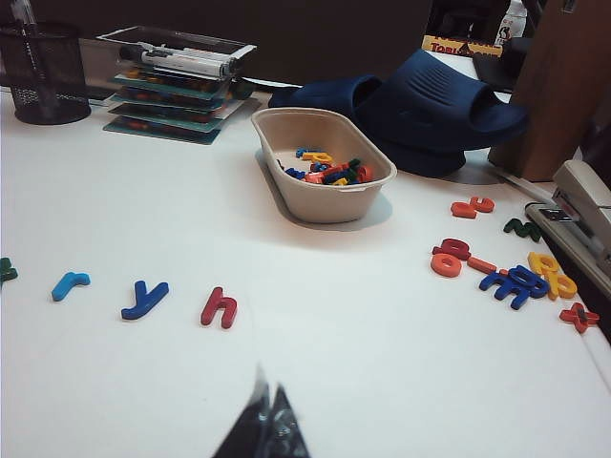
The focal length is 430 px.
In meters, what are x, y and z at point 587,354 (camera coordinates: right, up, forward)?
(0.189, -0.087, 0.298)

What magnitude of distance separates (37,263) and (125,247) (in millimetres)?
59

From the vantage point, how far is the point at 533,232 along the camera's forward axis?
0.419 m

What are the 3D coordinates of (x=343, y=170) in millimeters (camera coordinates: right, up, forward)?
(32, 58, 437)

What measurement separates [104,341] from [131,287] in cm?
4.8

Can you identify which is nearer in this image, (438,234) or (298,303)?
(298,303)

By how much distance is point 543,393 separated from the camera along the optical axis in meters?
0.267

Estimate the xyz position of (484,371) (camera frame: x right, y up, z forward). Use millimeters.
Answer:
(110, -91, 277)

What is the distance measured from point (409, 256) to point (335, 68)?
0.396m

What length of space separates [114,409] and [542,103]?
495 millimetres

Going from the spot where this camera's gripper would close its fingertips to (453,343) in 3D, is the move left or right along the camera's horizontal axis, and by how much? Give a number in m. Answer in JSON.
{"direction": "right", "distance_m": 0.105}

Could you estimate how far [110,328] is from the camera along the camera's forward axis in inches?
10.75

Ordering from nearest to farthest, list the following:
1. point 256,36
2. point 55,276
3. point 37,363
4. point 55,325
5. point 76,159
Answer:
point 37,363
point 55,325
point 55,276
point 76,159
point 256,36

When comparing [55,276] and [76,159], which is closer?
[55,276]

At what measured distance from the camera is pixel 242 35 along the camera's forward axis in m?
0.646

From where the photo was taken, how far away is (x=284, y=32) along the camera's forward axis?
63.8 cm

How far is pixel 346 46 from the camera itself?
64.1 centimetres

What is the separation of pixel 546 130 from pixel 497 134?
72 mm

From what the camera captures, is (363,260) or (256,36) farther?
(256,36)

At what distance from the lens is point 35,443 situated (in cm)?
20.9

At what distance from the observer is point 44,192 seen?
392 millimetres

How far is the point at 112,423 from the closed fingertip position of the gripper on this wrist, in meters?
0.168

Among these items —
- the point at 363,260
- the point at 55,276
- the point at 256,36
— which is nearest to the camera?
the point at 55,276

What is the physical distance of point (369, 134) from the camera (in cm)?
51.0

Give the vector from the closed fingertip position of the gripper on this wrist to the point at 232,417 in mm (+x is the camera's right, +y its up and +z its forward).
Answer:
(-33, -64, 137)

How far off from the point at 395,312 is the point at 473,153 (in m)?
0.352

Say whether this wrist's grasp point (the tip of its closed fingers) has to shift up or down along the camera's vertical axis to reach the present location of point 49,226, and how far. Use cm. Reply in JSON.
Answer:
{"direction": "up", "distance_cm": 3.8}
